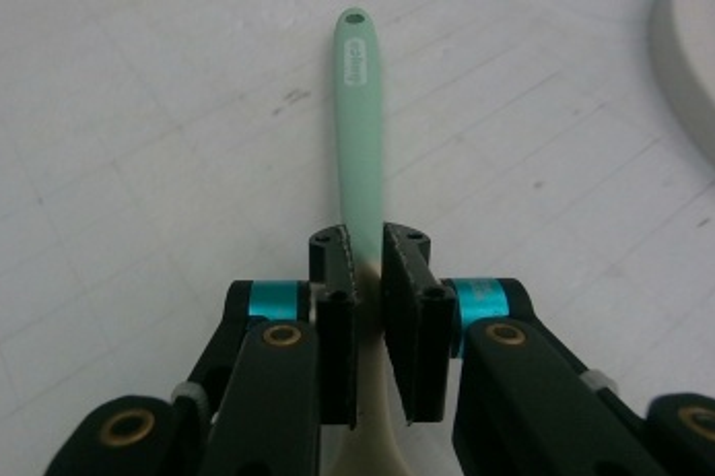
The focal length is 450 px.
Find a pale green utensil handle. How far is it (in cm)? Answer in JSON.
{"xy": [357, 54], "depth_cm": 15.3}
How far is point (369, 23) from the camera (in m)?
0.16
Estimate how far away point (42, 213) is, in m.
0.14
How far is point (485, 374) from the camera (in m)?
0.06
